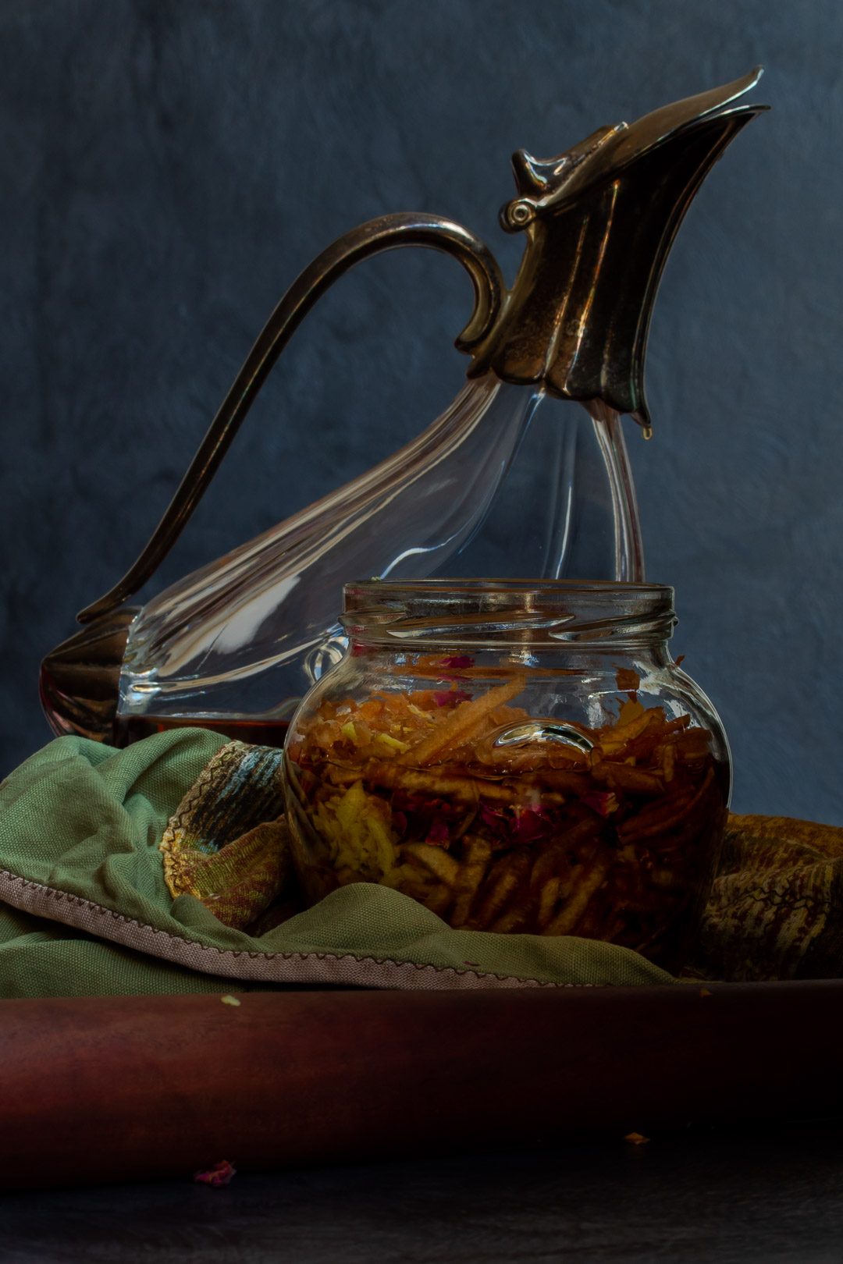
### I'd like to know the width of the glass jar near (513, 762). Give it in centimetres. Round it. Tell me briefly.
roughly 10 centimeters

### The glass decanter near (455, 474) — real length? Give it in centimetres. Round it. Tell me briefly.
28 centimeters end to end.

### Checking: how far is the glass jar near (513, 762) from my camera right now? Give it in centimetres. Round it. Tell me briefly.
It's about 54 centimeters away.

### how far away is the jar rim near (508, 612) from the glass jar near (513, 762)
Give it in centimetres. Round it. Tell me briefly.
Best guess: 4 centimeters.

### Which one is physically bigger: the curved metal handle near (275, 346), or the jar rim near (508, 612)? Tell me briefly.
The bigger one is the curved metal handle.

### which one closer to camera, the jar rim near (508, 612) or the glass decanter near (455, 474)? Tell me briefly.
It's the jar rim.

